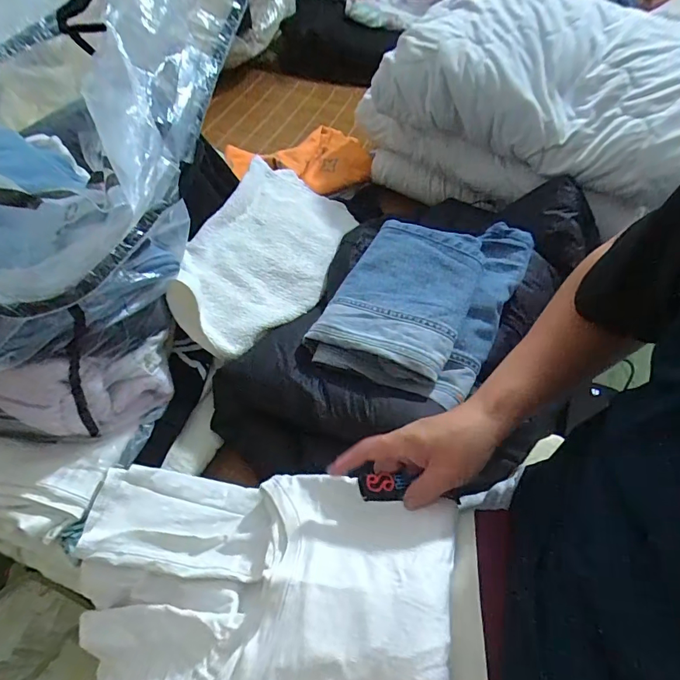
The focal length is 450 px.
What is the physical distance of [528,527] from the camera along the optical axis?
37.3 cm

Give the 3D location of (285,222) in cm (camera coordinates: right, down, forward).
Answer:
(-8.0, -17.2, 65.1)

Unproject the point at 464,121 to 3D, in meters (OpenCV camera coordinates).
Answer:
(0.185, -0.325, 0.663)

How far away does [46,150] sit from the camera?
0.506m

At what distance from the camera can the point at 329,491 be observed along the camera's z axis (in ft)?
1.405

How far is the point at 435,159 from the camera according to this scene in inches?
28.69

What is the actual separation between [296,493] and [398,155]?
2.000 ft

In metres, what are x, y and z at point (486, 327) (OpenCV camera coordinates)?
(0.170, -0.015, 0.516)

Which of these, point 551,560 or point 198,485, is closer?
point 551,560

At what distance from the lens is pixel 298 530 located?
0.412 m

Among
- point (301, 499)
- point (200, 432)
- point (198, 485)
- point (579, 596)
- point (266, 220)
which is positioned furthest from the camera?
point (266, 220)

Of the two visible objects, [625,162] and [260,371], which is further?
[625,162]

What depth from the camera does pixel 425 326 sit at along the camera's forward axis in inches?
19.50

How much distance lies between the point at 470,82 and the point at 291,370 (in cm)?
49.6

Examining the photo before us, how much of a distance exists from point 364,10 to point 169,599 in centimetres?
126.5

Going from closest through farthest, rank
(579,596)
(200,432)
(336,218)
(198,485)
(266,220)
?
(579,596) < (198,485) < (200,432) < (266,220) < (336,218)

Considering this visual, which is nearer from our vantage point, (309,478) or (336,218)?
(309,478)

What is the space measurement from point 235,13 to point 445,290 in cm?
33.8

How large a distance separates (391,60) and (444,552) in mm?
673

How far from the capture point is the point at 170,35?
1.130 ft

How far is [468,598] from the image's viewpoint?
0.340 m

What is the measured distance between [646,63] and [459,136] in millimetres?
273

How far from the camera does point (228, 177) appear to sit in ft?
2.135
